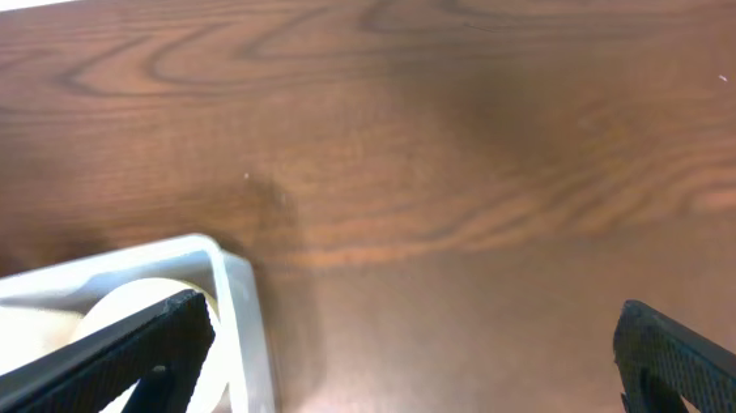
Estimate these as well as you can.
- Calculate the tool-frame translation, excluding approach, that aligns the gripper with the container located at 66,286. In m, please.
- It's 0.254 m to the left and 0.133 m down in the gripper's frame.
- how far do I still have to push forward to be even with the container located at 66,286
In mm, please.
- Looks like 176 mm.
